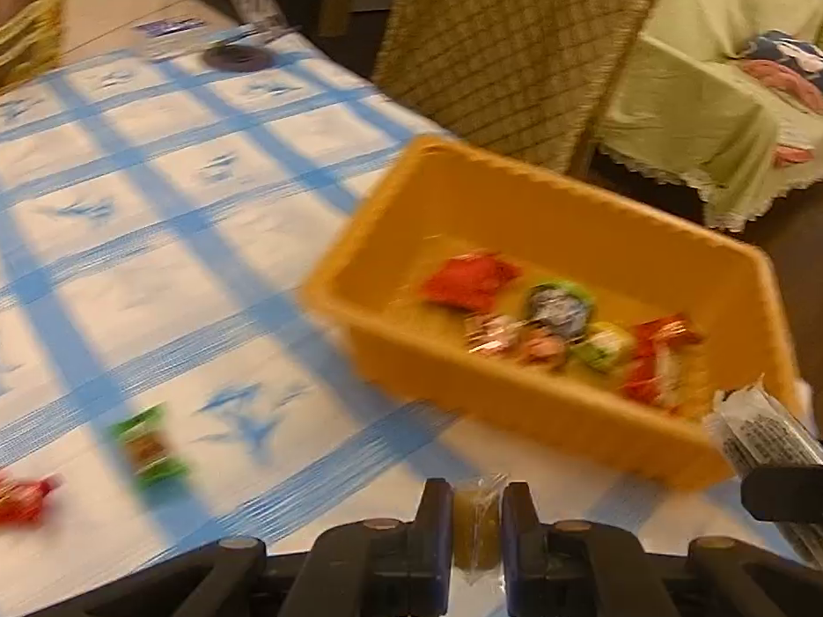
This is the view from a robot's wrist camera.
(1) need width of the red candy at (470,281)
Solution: 0.039 m
